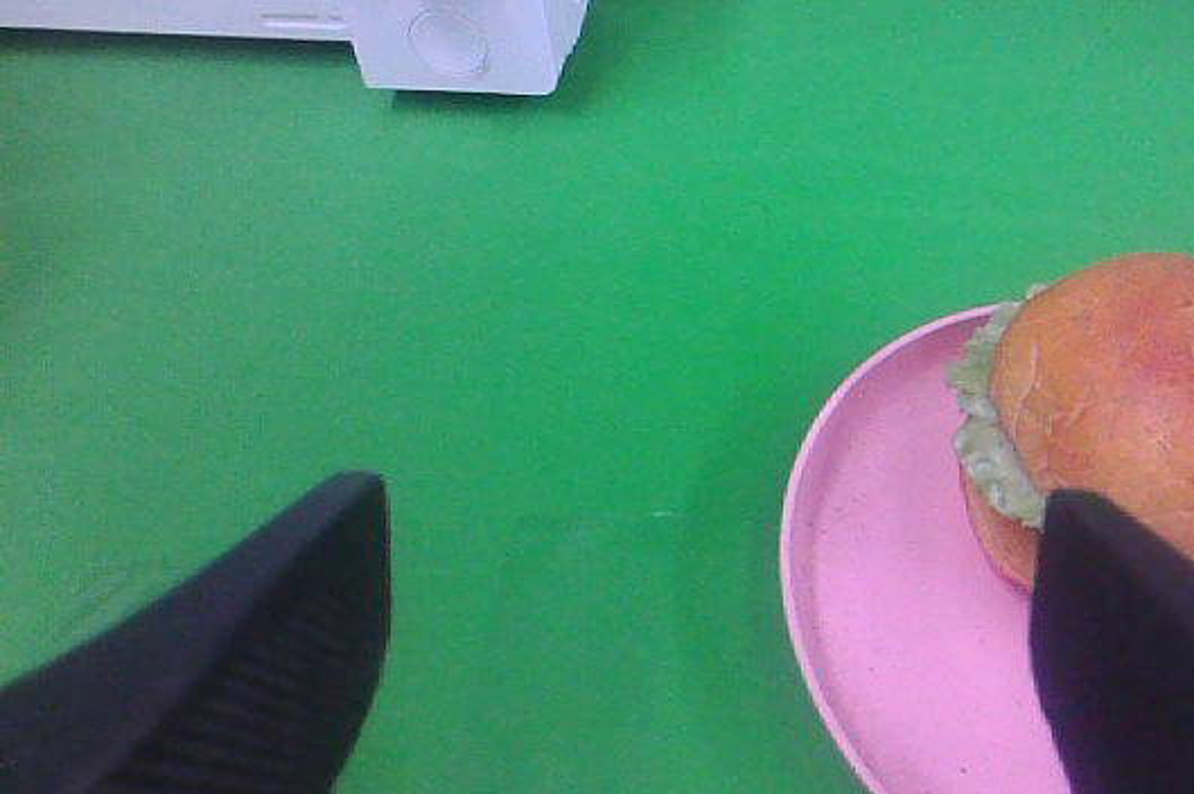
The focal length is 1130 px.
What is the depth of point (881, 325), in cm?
44.7
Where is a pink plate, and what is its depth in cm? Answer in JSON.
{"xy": [910, 632], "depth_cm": 36.1}
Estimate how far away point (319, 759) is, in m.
0.100
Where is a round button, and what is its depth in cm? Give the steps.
Pixel: (448, 41)
Opposite edges: (411, 42), (484, 42)
Size in pixels = 484 - 411 = 73 px
Physical size ~ 3.2 cm
Distance = focal length * physical size / size in pixels = 1130 * 3.2 / 73 = 49.5 cm
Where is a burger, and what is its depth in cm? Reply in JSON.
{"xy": [1161, 384], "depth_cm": 30.4}
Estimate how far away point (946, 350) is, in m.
0.412
